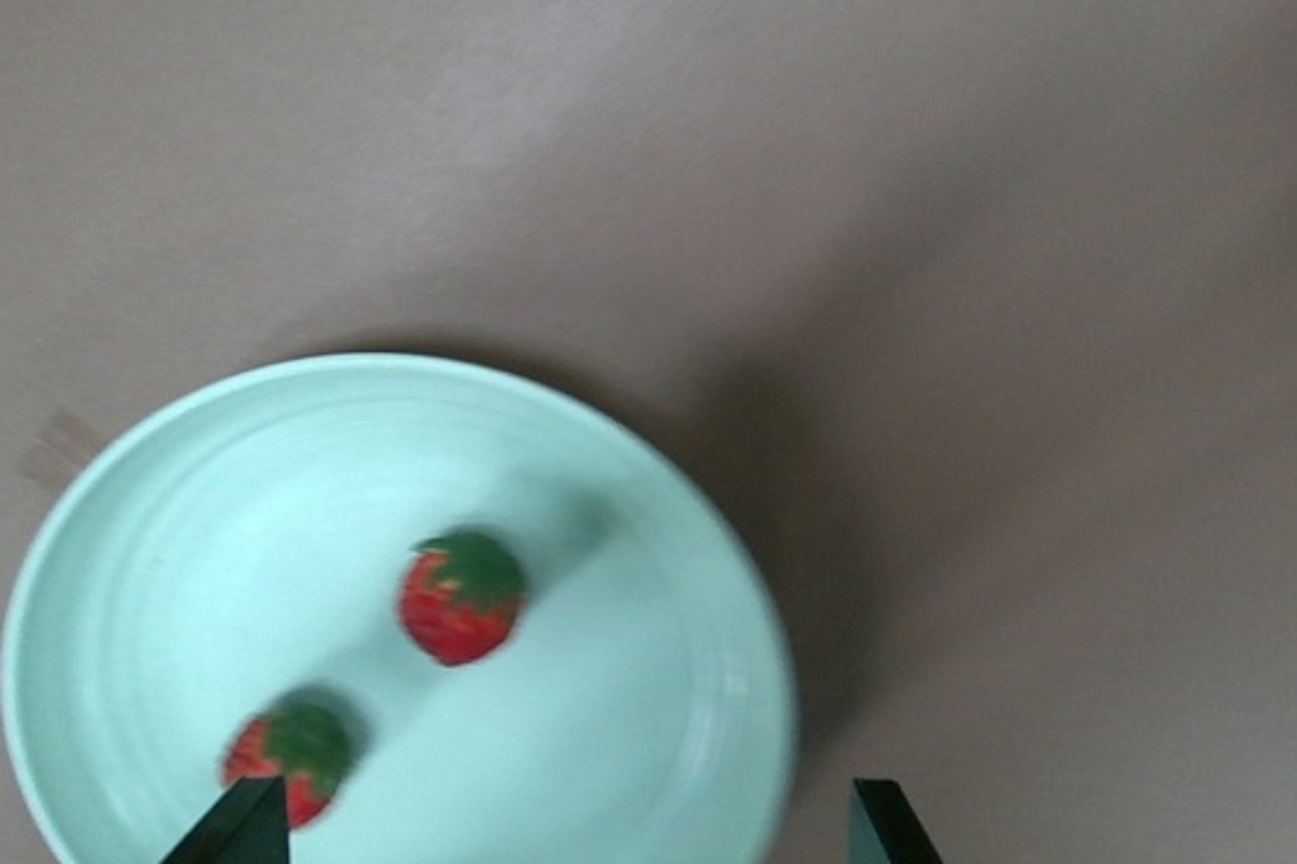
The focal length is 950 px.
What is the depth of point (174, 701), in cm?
25.7
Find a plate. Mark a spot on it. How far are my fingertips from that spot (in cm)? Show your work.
Where the fingertips would meet: pixel (572, 799), depth ~ 16.4 cm
Plate: pixel (649, 532), depth ~ 23.7 cm
Forward = object depth - fingertip depth = 23.7 - 16.4 = 7.3 cm
Right of the fingertips ~ 1.5 cm
Down from the fingertips ~ -4.0 cm
Distance = sqrt(forward**2 + right**2 + down**2) = sqrt(7.3**2 + 1.5**2 + (-4.0)**2) = 8.5 cm
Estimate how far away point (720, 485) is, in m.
0.248
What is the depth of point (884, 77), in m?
0.221
